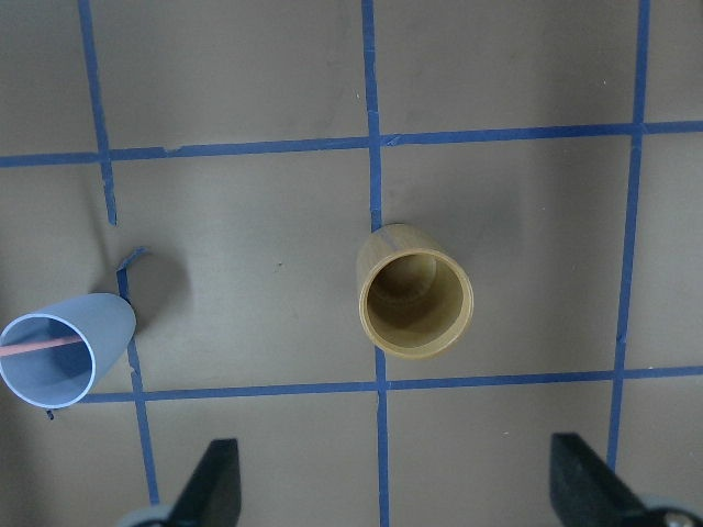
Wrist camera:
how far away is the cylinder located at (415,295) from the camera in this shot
19.0 in
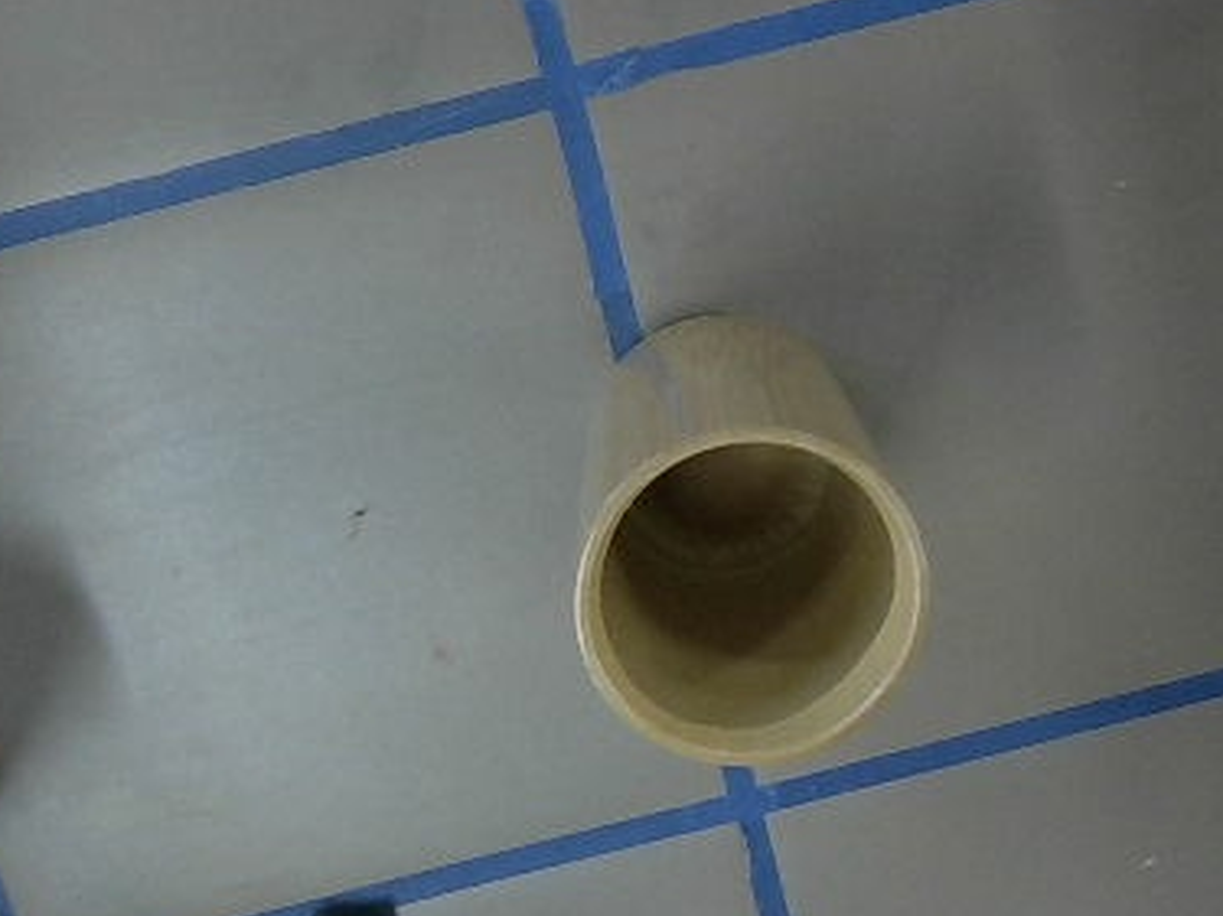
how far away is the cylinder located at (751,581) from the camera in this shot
17.9 in
